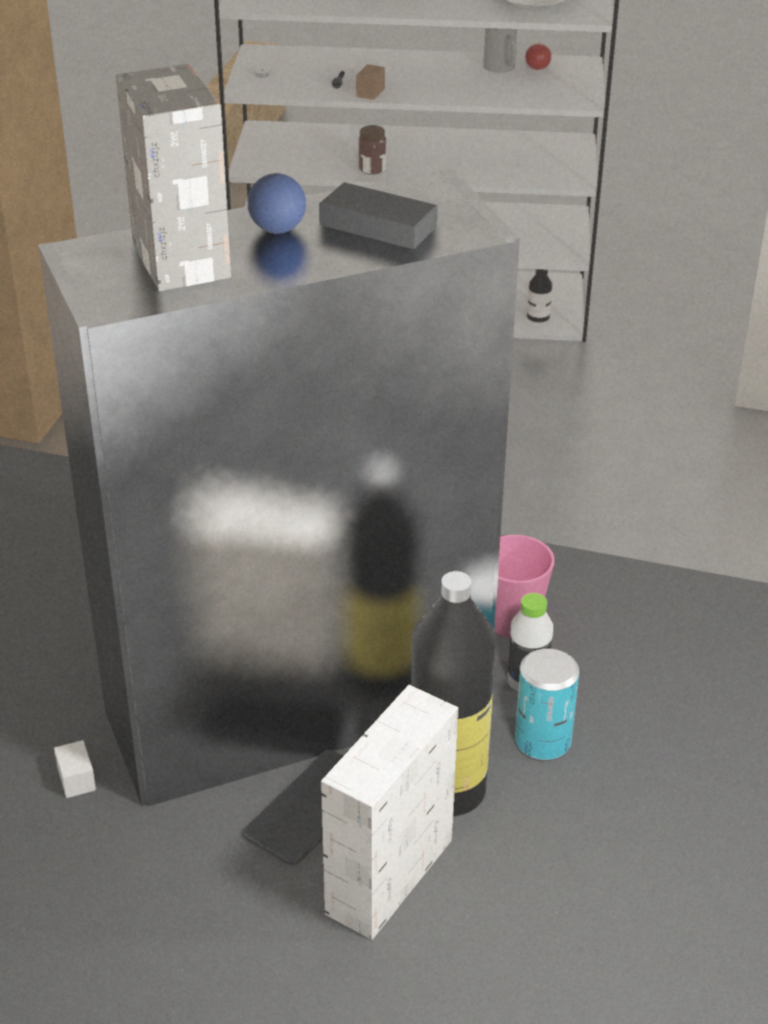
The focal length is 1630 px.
> The bottle at 459,680 and pixel 212,322: distance?
They're about 0.47 m apart.
> Would you say the box at 388,810 lies more than 0.67 m from where the camera is?
Yes
> Find the distance between the bottle at 459,680 and the camera.
Around 1.69 m.
> I'd like the distance from the camera to the ball at 276,203.
Estimated at 1.53 m.
